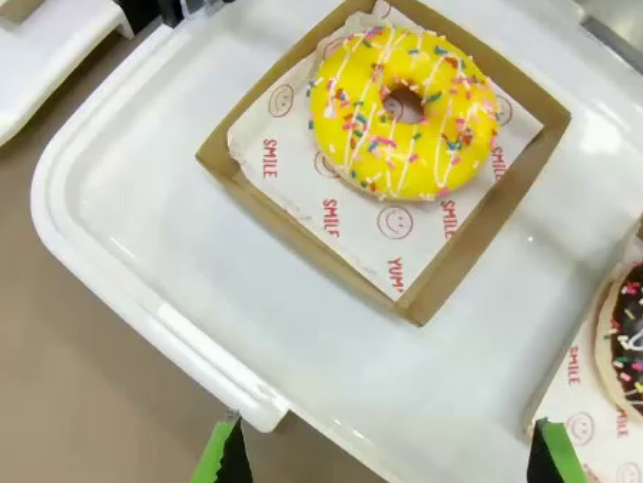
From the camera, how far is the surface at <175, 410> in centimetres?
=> 24.3
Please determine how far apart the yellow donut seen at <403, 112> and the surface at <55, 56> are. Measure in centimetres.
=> 20.4
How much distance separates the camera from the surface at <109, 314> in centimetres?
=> 25.4
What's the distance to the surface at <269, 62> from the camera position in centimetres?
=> 28.0
